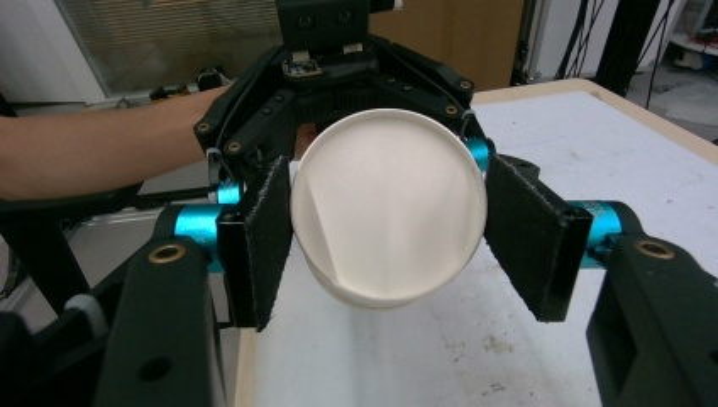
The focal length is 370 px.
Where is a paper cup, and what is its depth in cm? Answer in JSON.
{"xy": [390, 190], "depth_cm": 10.2}
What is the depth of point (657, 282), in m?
0.06
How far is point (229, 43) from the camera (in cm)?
214.5
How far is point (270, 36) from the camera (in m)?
2.16
